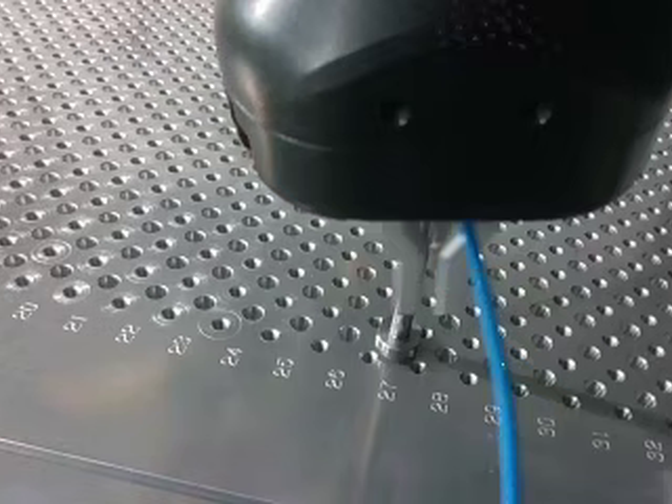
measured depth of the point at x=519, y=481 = 8.2 inches
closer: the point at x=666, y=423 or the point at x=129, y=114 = the point at x=666, y=423
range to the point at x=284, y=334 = 9.9 inches
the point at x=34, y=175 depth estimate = 12.6 inches
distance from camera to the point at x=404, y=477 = 8.1 inches
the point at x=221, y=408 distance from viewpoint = 8.8 inches
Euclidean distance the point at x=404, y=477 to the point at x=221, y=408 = 2.6 inches
